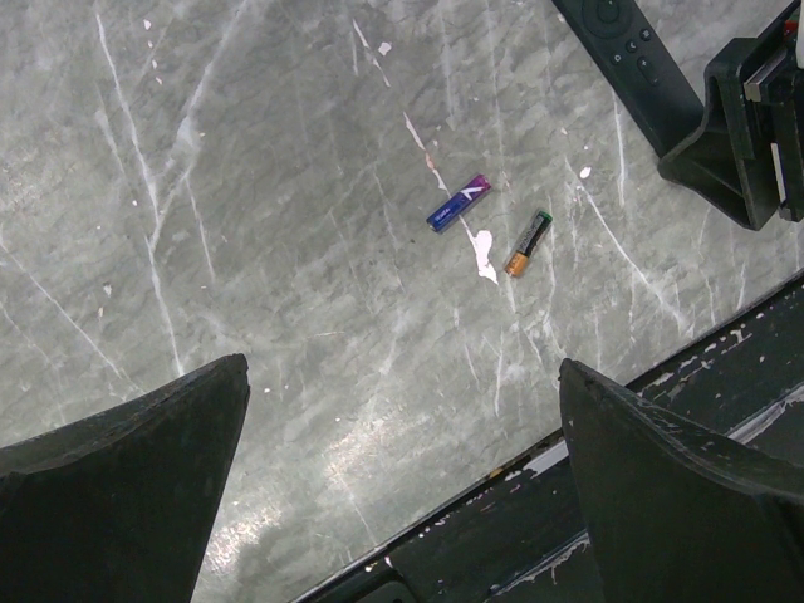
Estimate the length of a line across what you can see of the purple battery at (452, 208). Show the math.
True size ≈ 4.2 cm
Opposite edges: (432, 226), (486, 180)
Size in pixels = sqrt((486 - 432)^2 + (226 - 180)^2) = 71 px
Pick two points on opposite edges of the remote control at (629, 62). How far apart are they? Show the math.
True size ≈ 4.0 cm
Opposite edges: (607, 78), (660, 42)
Size in pixels = sqrt((660 - 607)^2 + (78 - 42)^2) = 64 px
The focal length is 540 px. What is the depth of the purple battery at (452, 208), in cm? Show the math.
Distance = focal length * true size / size in pixels = 540 * 4.2 / 71 = 31.9 cm
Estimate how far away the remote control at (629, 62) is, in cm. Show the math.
Distance = focal length * true size / size in pixels = 540 * 4.0 / 64 = 33.8 cm
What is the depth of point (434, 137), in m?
0.321
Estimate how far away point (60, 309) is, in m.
0.291
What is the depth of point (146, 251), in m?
0.297
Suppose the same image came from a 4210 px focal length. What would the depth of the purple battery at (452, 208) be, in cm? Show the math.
Distance = focal length * true size / size in pixels = 4210 * 4.2 / 71 = 249.0 cm
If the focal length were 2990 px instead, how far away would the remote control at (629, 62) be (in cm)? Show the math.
Distance = focal length * true size / size in pixels = 2990 * 4.0 / 64 = 186.9 cm
